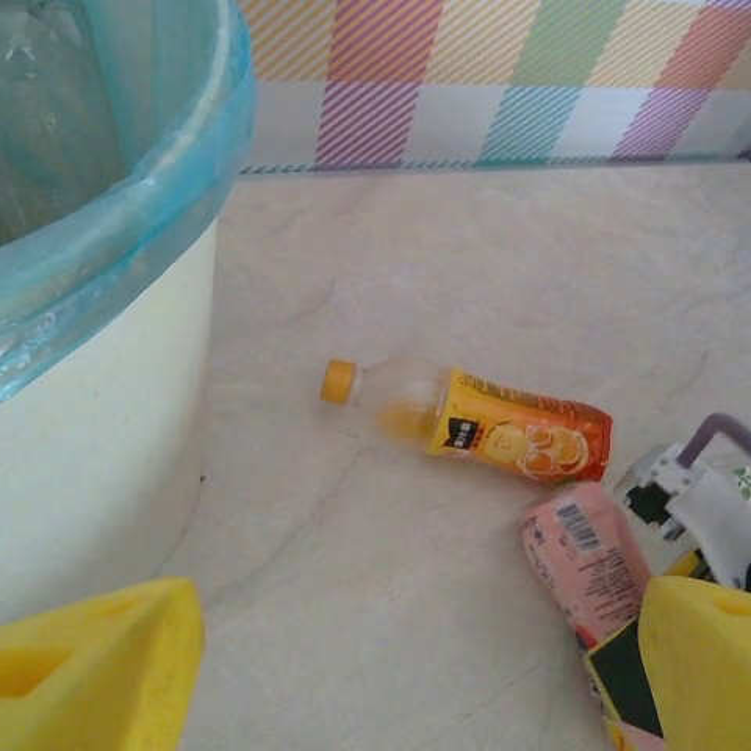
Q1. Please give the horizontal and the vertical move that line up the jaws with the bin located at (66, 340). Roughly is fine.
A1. It needs 7 cm to the left and 3 cm up.

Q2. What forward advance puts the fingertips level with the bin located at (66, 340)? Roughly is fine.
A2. About 4 cm, forward only.

